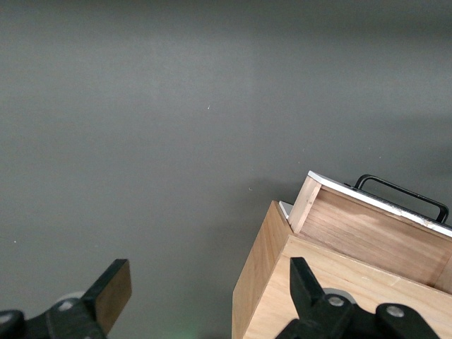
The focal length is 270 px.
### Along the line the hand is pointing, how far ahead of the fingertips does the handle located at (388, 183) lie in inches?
11.8

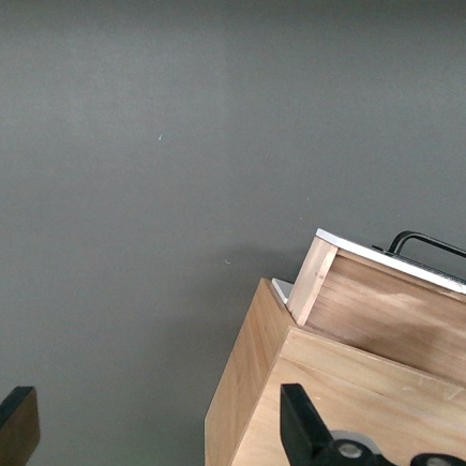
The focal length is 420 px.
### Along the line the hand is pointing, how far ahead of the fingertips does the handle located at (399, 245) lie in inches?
11.8

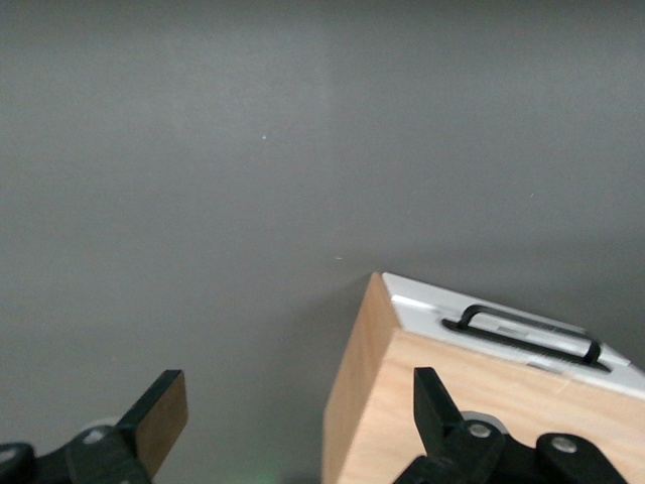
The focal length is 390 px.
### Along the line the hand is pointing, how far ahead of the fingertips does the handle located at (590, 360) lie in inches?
11.0

